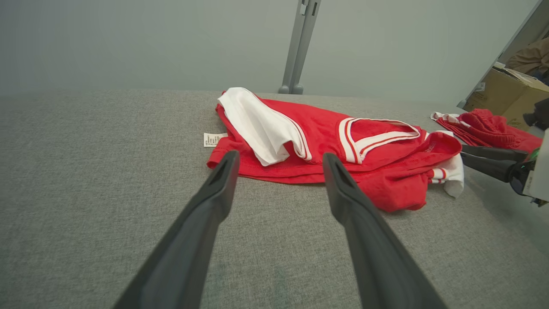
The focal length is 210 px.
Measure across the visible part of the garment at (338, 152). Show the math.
Real span ≈ 26.3 cm
Edges: (225, 125), (447, 179)
Span in the image = sqrt((447 - 225)^2 + (179 - 125)^2) = 228 px
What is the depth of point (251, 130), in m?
0.23
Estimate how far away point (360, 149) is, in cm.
25.1
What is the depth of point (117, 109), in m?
0.26
